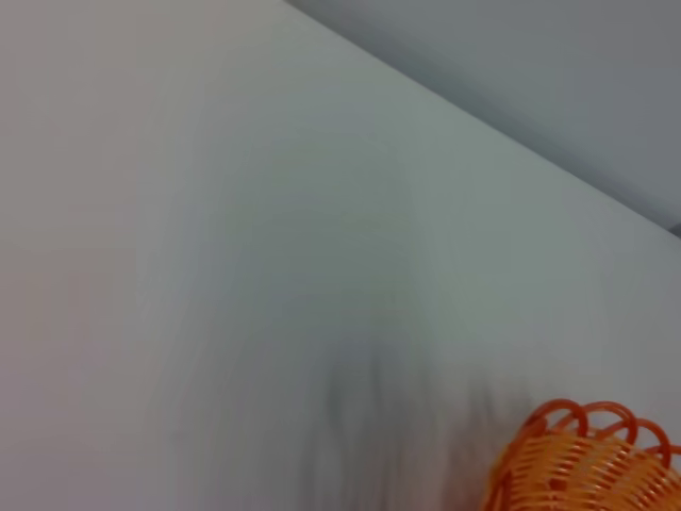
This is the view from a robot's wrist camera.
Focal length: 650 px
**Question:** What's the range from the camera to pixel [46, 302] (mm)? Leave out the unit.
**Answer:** 200

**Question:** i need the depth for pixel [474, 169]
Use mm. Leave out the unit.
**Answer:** 398

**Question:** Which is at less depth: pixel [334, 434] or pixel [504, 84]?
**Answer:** pixel [334, 434]

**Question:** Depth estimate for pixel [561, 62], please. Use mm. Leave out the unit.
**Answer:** 407

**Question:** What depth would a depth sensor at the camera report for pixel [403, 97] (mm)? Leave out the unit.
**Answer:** 387

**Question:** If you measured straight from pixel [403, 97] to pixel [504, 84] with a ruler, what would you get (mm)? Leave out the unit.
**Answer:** 82

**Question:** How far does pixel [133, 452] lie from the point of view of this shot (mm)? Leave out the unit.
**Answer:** 196

